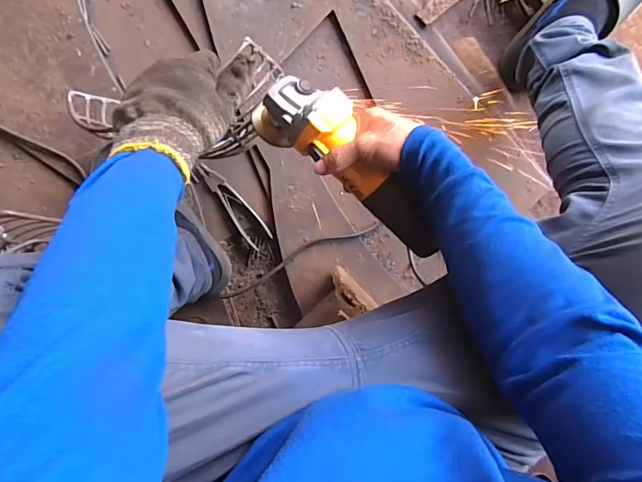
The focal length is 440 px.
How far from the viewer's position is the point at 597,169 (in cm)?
45.9

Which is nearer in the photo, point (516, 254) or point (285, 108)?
point (516, 254)

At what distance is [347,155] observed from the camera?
46.4 cm

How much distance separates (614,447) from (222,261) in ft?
1.82

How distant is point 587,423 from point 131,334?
0.29 m

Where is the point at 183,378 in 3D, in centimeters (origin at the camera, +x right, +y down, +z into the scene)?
(-10.6, 10.6, 34.1)

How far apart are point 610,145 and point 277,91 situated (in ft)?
1.18

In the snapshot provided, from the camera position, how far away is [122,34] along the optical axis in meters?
0.68

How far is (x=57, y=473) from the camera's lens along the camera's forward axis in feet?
0.60

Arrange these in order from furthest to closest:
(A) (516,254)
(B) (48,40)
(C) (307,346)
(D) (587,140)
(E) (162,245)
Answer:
(B) (48,40) → (D) (587,140) → (C) (307,346) → (A) (516,254) → (E) (162,245)

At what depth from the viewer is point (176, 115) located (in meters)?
0.42

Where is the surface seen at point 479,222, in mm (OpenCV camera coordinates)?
(142, -16, 395)

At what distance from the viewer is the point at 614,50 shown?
55.7cm

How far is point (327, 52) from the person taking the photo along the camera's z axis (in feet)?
2.27

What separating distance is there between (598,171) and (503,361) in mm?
241

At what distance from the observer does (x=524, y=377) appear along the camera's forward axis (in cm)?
33.9

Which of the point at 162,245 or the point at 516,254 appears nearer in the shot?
the point at 162,245

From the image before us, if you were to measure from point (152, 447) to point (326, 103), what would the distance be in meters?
0.37

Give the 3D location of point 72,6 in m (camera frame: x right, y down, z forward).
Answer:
(-0.368, -0.347, 0.654)

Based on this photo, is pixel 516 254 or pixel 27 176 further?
pixel 27 176

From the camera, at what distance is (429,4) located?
69.2 cm

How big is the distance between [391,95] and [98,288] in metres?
0.56

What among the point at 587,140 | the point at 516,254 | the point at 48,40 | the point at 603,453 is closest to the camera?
the point at 603,453
